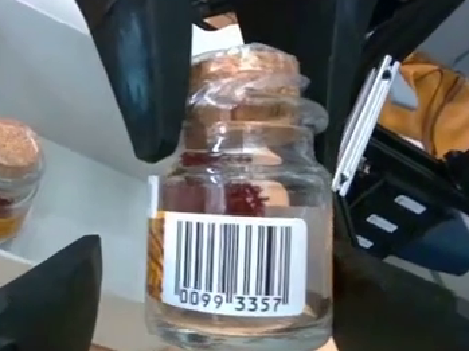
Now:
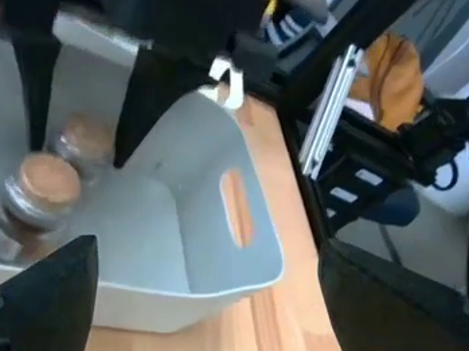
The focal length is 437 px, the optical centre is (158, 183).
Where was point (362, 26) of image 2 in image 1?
[396, 36]
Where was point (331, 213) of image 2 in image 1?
[367, 243]
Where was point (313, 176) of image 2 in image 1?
[342, 193]
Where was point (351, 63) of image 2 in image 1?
[386, 75]
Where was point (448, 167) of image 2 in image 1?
out of view
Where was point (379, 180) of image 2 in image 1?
[422, 209]
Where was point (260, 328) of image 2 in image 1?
hidden
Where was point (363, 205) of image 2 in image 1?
[405, 237]
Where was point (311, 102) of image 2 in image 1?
[343, 118]
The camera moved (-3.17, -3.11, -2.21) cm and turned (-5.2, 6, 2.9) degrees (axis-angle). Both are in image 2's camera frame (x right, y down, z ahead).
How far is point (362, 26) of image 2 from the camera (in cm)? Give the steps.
Same point in image 1: (396, 36)
Lens distortion: small
Without the rotation = (396, 36) rotated by (5.2, -6, -2.9) degrees = (338, -12)
Disparity in y = -12 - 26 = -38 px
Pixels from centre = -12 - 183 = -195 px
Depth = (focal length * move down - pixels from centre * move ahead) / disparity = (437 * (-3.11) - (-195) * (-2.21)) / (-38) = (-1359.07 - 430.95) / (-38) = -1790.02 / (-38) = 47.1 cm
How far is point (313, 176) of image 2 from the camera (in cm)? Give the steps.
Same point in image 1: (342, 193)
Lens distortion: small
Without the rotation = (342, 193) rotated by (5.2, -6, -2.9) degrees = (290, 146)
Disparity in y = 146 - 176 = -30 px
Pixels from centre = 146 - 183 = -37 px
Depth = (focal length * move down - pixels from centre * move ahead) / disparity = (437 * (-3.11) - (-37) * (-2.21)) / (-30) = (-1359.07 - 81.77) / (-30) = -1440.84 / (-30) = 48.0 cm
